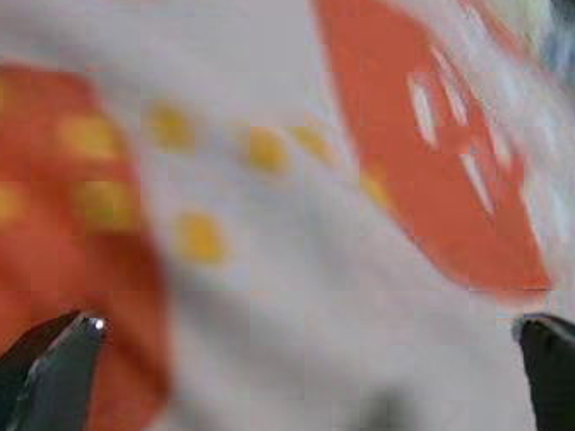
Prompt: What's the range from the camera to the point at (428,151) (cm)? A rough figure will do.
Response: 18 centimetres

Prompt: What's the depth of the point at (96,108) in this frame (cm)? A rough figure will do.
Response: 13 centimetres

Prompt: Which one is more in the foreground, the point at (250,312) or the point at (343,33)?
Response: the point at (250,312)

Prompt: Give me the range from the camera to the point at (67,194). Report lengths in cm. A rough figure will do.
Response: 11 centimetres

Prompt: Let me check the distance from the point at (96,108) to the point at (250,312). Report lengths in cm. A rough figure will do.
Response: 5 centimetres

Prompt: Next, the distance between the point at (182,368) and the point at (67,194). Report lengths in cm. A rough figure will do.
Response: 3 centimetres

